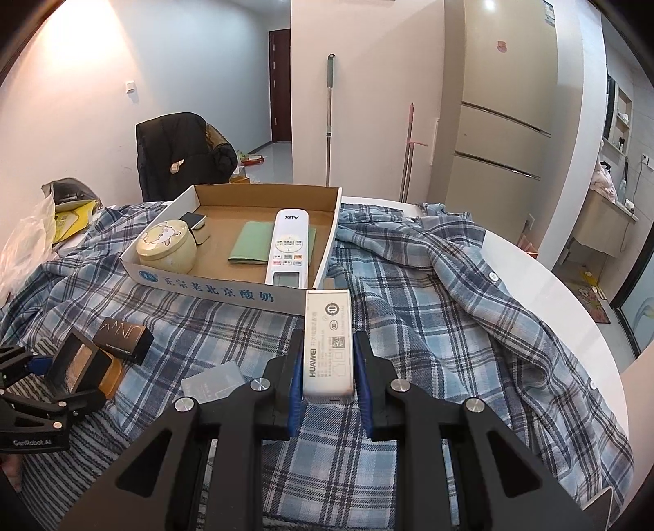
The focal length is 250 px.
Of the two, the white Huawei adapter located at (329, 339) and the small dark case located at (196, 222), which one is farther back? The small dark case.
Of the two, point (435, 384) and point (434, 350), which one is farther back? Point (434, 350).
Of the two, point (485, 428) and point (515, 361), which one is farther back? Point (515, 361).
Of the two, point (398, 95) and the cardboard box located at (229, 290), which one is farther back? Point (398, 95).
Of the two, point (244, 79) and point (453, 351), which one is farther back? Point (244, 79).
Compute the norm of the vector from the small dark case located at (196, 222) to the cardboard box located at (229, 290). About 132 mm.
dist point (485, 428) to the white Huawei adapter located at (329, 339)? About 70 mm.
